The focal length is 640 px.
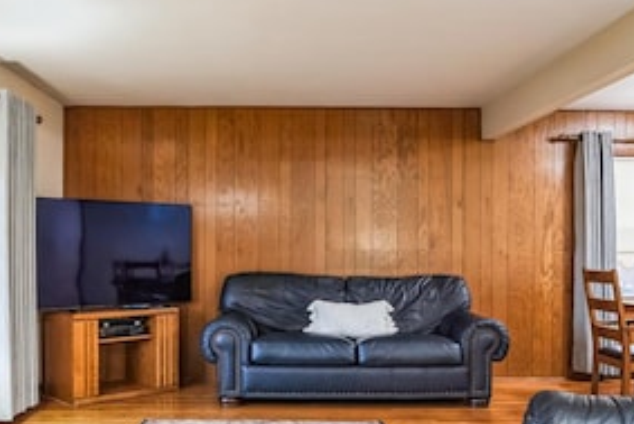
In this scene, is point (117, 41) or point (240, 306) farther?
point (240, 306)

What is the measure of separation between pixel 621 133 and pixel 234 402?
4.27 metres

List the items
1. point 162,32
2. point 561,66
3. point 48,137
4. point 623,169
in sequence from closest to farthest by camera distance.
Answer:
point 162,32, point 561,66, point 48,137, point 623,169

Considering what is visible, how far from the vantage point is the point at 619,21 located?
12.2 feet

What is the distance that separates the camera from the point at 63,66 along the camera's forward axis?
4414 mm

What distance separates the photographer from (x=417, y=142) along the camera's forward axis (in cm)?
593

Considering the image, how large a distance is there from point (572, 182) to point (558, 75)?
1845 mm

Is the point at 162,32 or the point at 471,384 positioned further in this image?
the point at 471,384

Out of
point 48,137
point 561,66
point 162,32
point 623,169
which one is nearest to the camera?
point 162,32

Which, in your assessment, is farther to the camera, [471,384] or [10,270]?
[471,384]

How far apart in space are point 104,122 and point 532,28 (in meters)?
3.67

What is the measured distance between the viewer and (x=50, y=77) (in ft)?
15.5

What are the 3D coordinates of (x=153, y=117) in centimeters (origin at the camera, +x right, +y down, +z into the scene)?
(-150, -84, 573)

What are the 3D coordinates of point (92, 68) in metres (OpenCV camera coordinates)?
(-1.60, -1.01, 4.48)

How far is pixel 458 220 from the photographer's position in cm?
593

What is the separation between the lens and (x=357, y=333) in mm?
5130

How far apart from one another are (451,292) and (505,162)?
4.42ft

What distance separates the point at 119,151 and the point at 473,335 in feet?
11.2

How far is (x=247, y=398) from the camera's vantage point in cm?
477

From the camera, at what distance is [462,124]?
235 inches

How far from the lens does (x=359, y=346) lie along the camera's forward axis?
485cm

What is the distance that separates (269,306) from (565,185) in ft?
9.60

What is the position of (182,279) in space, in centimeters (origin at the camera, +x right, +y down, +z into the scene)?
(-120, 60, 551)
